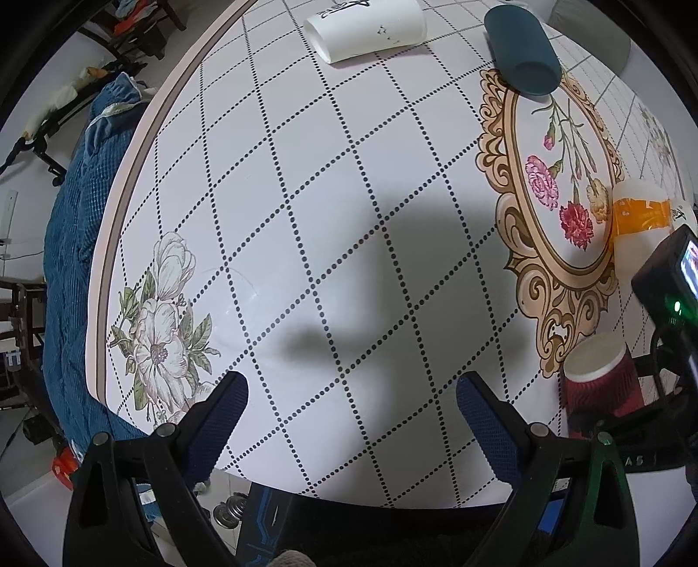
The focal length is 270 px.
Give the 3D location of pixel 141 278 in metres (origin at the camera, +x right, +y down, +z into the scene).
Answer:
(-0.190, -0.017, 0.186)

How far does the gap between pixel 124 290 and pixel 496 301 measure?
32.5cm

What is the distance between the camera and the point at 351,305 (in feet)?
0.599

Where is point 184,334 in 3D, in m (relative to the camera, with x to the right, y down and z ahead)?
(-0.135, 0.031, 0.185)

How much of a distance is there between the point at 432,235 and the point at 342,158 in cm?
8.8

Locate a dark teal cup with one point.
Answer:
(523, 50)

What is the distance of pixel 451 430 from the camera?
0.182 metres

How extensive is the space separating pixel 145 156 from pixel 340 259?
23.6 centimetres

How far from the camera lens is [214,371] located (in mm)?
185

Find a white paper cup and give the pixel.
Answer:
[366,29]

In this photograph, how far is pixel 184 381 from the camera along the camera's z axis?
18.6 cm

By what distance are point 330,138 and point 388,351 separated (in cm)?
16.7

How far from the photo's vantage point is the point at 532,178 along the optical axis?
0.178 meters

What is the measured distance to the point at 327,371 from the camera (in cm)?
18.3

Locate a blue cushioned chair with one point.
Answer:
(73, 244)

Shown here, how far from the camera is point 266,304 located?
0.184m

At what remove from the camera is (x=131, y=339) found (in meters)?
0.187

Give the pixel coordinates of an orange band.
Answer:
[639,214]
